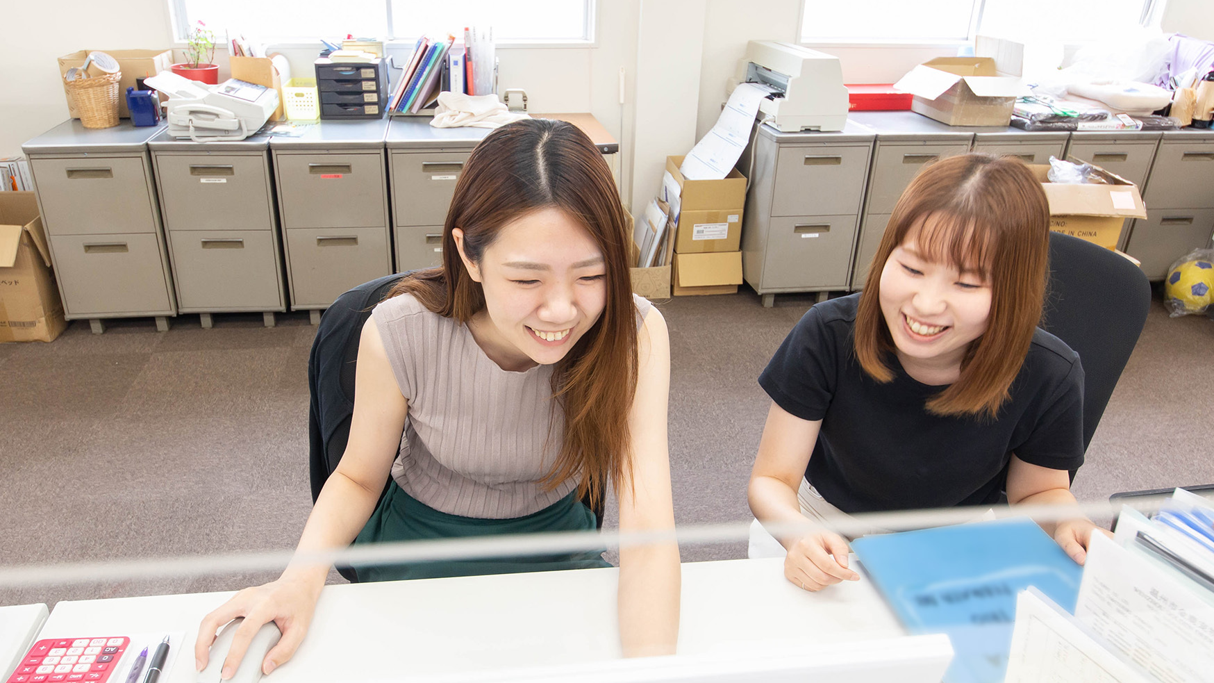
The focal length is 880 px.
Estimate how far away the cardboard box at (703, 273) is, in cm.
369.9
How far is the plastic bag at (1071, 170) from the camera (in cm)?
329.9
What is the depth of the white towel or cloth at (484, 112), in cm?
331.2
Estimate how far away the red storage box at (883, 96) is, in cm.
379.9
